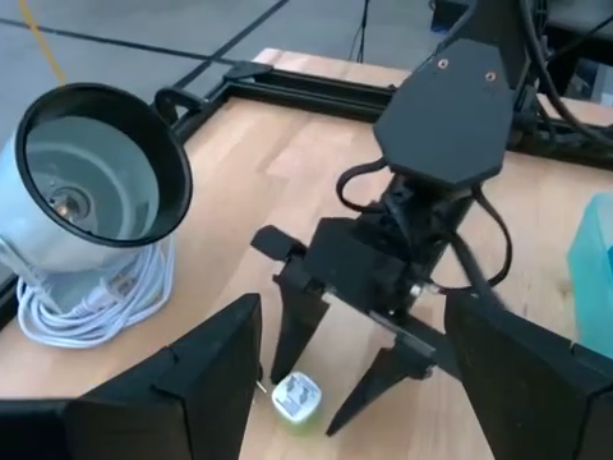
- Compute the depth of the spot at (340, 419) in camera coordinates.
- 27.3 centimetres
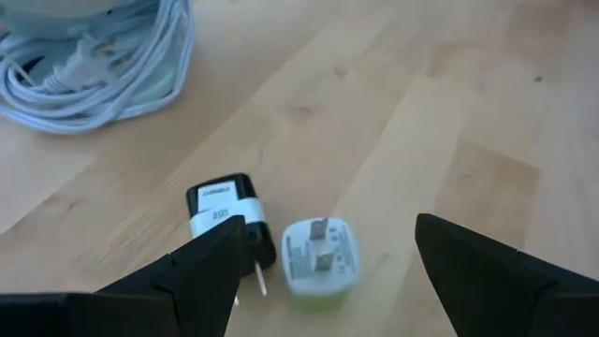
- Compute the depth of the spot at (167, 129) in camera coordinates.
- 20.0 centimetres
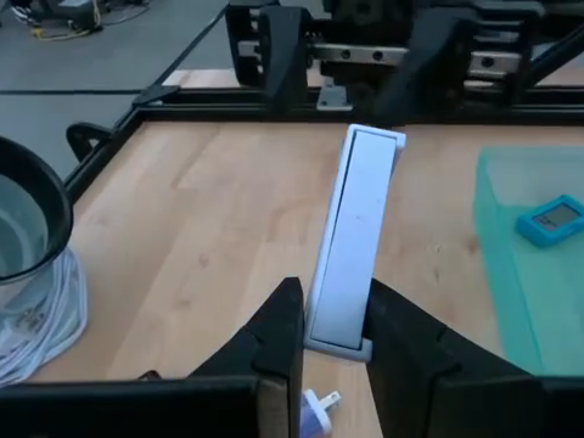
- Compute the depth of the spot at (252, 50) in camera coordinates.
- 27.1 centimetres
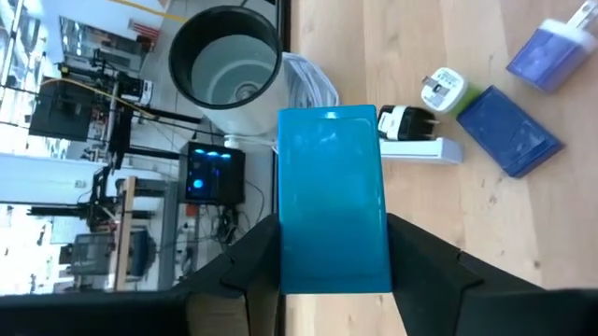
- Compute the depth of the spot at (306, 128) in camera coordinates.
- 10.2 centimetres
